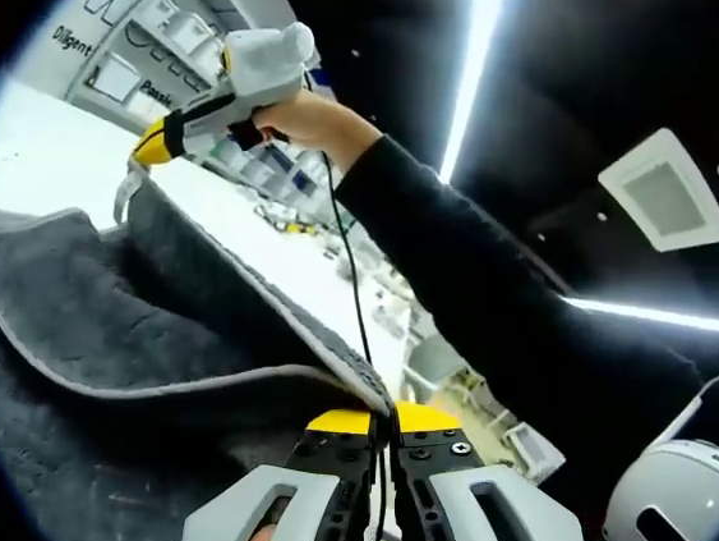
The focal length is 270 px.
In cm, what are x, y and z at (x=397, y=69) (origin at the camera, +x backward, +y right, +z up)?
(-268.8, 41.9, 250.5)

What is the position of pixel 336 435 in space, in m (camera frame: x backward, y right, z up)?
(-0.075, -0.008, -0.052)

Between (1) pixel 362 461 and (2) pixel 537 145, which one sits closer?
(1) pixel 362 461

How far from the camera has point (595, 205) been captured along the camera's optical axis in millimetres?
2101

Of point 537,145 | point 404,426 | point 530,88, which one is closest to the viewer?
point 404,426

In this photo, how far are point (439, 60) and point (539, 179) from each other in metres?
1.836

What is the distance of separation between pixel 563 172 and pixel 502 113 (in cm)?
93.2

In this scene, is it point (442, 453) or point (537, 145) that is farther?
point (537, 145)

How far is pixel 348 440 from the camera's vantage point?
0.240 feet

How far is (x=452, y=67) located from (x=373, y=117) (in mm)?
2183

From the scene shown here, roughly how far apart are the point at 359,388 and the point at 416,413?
0.024 meters

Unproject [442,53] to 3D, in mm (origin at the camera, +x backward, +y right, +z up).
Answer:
(-2062, 801, 2284)

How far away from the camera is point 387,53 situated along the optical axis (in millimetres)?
2461

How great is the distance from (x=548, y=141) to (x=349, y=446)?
311.0 centimetres

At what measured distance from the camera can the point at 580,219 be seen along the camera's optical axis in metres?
2.524

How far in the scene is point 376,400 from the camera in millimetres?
94

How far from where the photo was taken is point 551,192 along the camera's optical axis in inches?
105.44

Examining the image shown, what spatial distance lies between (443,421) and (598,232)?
369.5 cm

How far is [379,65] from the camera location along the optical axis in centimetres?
276.9

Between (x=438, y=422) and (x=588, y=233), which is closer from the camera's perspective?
(x=438, y=422)

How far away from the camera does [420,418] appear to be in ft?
0.279

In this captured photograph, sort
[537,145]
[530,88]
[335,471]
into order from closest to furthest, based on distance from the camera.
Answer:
1. [335,471]
2. [530,88]
3. [537,145]

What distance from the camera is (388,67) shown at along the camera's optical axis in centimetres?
271.9
